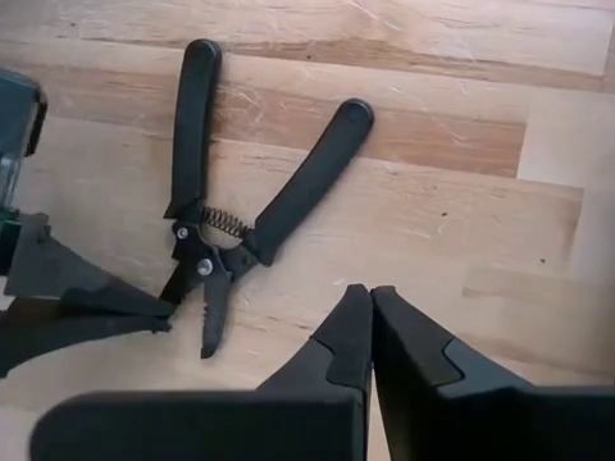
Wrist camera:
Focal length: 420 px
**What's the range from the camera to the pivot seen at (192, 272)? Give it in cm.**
22.7 cm

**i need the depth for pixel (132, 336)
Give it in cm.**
24.5 cm

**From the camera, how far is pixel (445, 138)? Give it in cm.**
19.9 cm

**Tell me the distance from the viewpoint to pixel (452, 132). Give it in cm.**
19.8 cm

